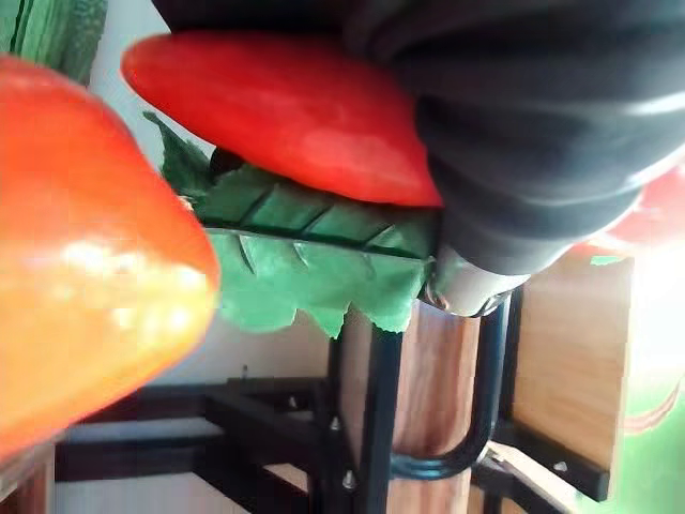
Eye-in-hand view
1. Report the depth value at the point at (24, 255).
6 centimeters
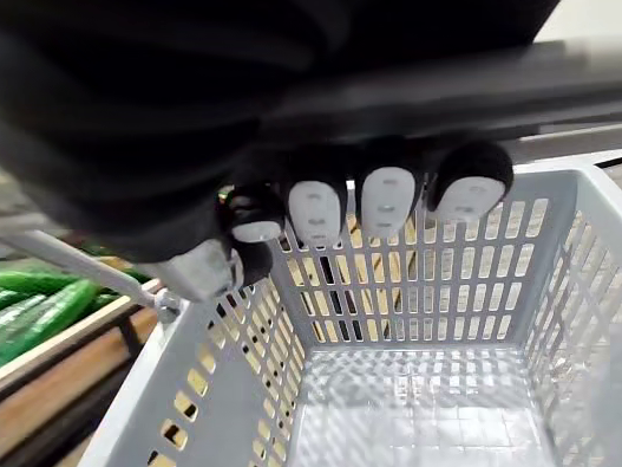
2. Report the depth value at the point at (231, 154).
6 centimeters
